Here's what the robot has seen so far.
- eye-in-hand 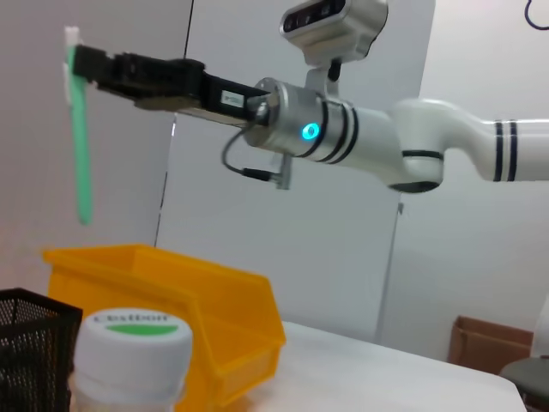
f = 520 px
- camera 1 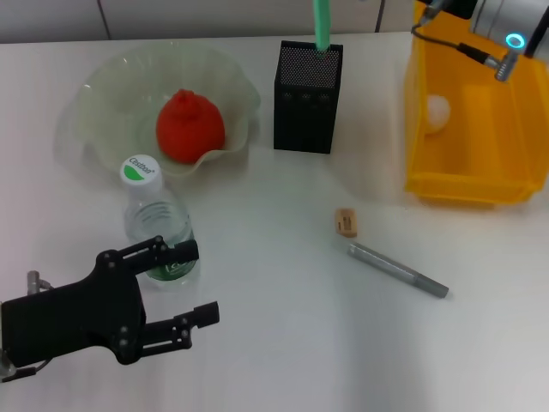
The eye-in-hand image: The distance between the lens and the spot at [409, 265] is 9 ft.
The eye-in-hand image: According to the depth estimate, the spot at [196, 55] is 3 ft from the camera.
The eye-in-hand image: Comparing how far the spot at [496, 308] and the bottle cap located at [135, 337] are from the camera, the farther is the spot at [496, 308].
